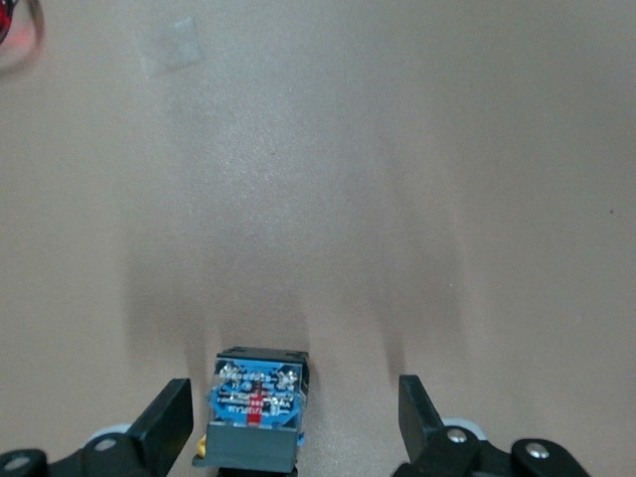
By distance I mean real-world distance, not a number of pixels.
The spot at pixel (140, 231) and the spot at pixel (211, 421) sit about 89mm from each other.
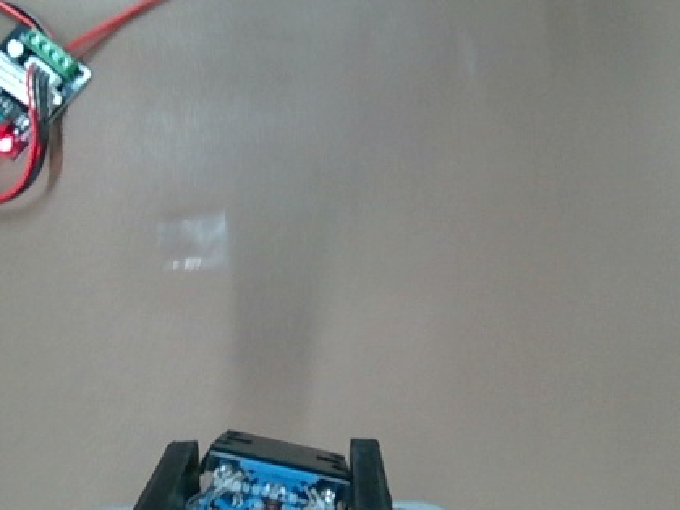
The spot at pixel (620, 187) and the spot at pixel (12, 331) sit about 278mm from each other.
